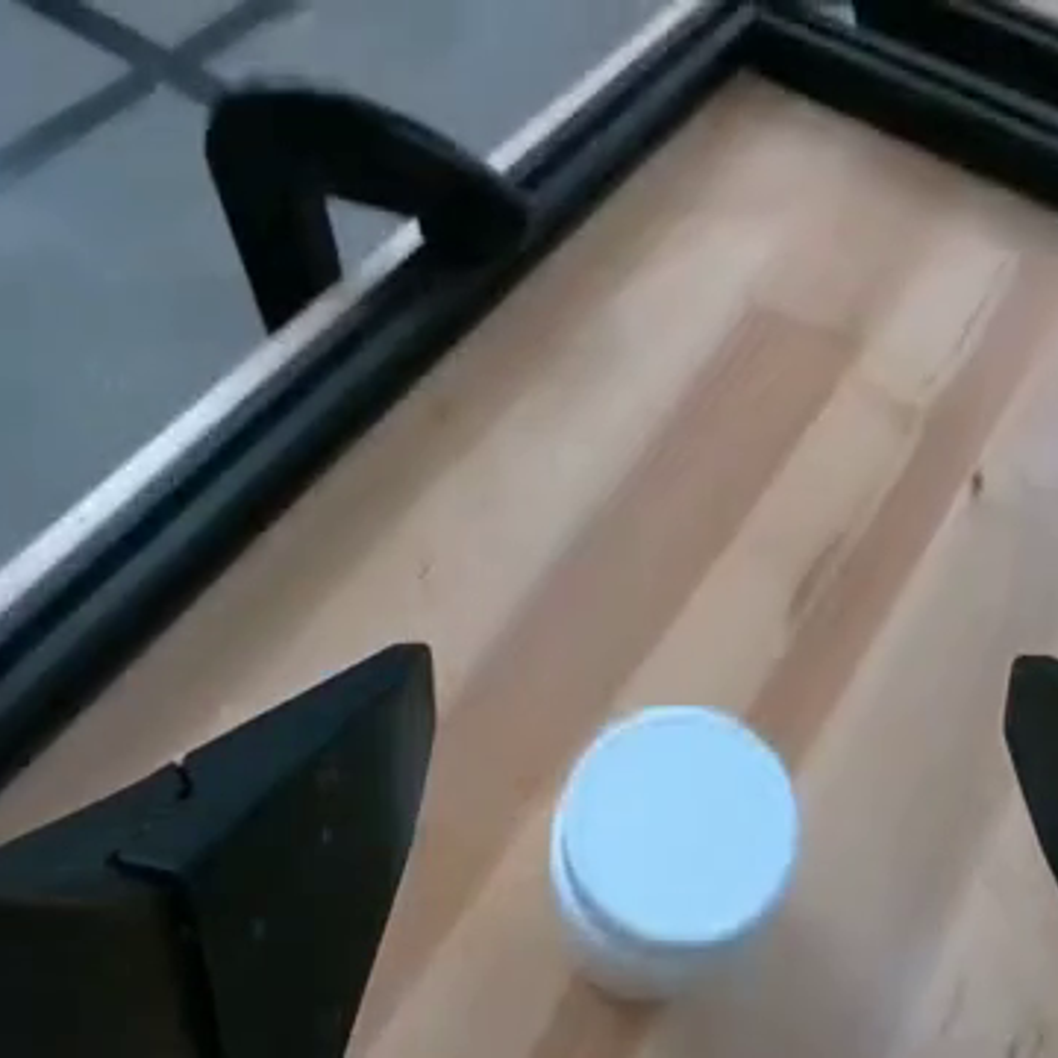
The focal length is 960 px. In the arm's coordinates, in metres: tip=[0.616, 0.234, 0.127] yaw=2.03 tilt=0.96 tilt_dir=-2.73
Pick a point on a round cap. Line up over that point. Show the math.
Round cap: pixel (680, 812)
Spot straight below the gripper: (702, 818)
Error right in the picture ≈ -0.003 m
Error up in the picture ≈ 0.000 m
Picture right, in the arm's axes = (cos(yaw), sin(yaw)) = (cos(2.03), sin(2.03)) = (-0.443, 0.896)
Picture up, in the arm's axes = (-sin(yaw), cos(yaw)) = (-0.896, -0.443)
Move = error right × picture right + error up × picture up = -0.003 × (-0.443, 0.896) + 0.000 × (-0.896, -0.443) = (0.001, -0.003) m
New position = tip + move = (0.616, 0.234) + (0.001, -0.003) = (0.617, 0.231) m
Distance to move = √(0.001² + (-0.003)²) = 0.003 m
Already lined up (within 0.02 m)? 0.003 < 0.02, so yes
